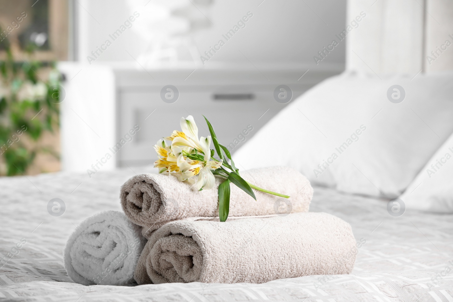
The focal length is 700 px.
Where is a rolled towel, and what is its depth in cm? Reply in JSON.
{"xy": [248, 250], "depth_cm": 83.0}
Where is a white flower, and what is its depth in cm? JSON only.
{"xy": [188, 155], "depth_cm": 89.0}
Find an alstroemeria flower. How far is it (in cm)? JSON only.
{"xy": [201, 166], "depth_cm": 87.9}
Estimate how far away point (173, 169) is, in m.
0.887
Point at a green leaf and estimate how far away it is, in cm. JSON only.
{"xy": [214, 138], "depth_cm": 90.7}
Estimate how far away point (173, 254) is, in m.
0.833
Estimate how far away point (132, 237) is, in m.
0.873
